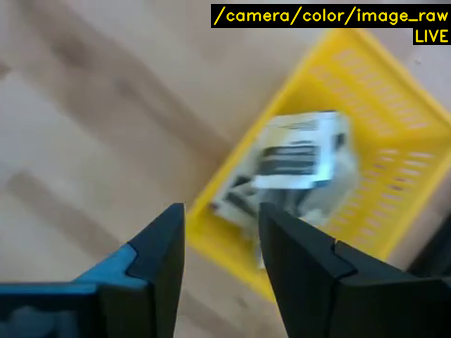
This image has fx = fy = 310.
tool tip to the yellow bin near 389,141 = 17cm
